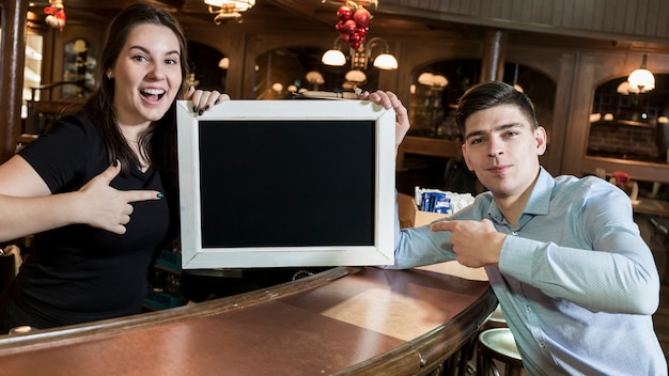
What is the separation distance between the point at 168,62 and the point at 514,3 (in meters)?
6.28

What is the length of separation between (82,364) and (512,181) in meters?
1.17

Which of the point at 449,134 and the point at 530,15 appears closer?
the point at 530,15

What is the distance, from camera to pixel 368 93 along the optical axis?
159 centimetres

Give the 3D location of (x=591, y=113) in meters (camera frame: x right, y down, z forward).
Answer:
(3.56, -1.03, 8.61)

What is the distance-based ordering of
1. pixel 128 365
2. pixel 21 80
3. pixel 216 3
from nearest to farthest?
pixel 128 365
pixel 216 3
pixel 21 80

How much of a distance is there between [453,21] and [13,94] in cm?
481

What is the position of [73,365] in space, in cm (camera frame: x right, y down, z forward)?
(-43, 30, 103)

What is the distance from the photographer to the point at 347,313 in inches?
56.6

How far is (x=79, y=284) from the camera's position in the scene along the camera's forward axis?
160cm

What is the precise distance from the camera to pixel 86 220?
1.38 m

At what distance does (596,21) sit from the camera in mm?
7277

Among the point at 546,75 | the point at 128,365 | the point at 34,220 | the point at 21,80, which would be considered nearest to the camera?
the point at 128,365

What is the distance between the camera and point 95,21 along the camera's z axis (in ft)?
36.0

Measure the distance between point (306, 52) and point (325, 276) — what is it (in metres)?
9.17

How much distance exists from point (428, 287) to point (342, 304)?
0.35 meters

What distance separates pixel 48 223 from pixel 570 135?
27.0 feet

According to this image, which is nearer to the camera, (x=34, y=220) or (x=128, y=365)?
(x=128, y=365)

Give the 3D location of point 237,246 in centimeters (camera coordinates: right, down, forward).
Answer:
(-23, 14, 151)

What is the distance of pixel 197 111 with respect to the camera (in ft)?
4.81

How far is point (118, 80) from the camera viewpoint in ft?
5.49

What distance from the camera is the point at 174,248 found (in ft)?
11.3
